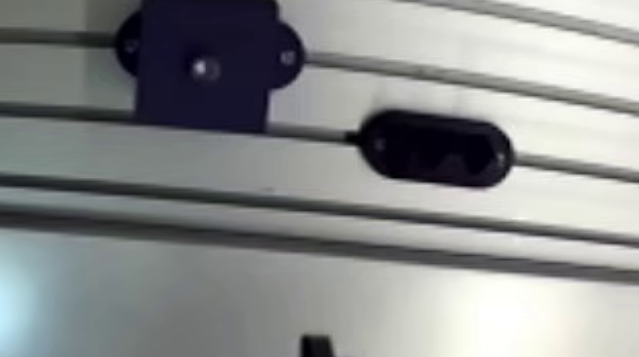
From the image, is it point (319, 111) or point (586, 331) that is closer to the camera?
point (319, 111)

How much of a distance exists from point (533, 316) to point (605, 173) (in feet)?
0.392

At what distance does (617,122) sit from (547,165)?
2.42 inches

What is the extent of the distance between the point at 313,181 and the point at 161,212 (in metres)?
0.105

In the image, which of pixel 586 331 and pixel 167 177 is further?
pixel 586 331

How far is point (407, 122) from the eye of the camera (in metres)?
0.516

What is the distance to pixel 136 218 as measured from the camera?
20.71 inches

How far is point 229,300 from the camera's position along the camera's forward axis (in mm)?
542

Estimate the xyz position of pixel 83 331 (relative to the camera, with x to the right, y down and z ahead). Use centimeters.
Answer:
(-16.8, 10.8, 53.6)

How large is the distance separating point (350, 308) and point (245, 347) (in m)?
0.080

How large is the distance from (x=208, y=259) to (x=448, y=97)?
0.196 meters

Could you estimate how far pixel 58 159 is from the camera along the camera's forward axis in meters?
0.507

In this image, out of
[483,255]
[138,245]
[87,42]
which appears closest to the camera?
[87,42]

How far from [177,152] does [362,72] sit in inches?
5.19

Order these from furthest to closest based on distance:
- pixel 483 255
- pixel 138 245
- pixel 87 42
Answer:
pixel 483 255
pixel 138 245
pixel 87 42

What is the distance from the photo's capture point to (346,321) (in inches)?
21.86

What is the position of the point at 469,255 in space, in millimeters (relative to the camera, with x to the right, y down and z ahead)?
(108, 54, 559)

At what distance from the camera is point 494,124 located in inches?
20.86

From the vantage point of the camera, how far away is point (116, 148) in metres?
0.509

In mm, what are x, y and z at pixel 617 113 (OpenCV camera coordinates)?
(214, -50, 537)

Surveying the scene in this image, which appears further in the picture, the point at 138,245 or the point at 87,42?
the point at 138,245

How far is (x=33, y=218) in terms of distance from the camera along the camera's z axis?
515mm

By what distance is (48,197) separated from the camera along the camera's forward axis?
51.6 centimetres
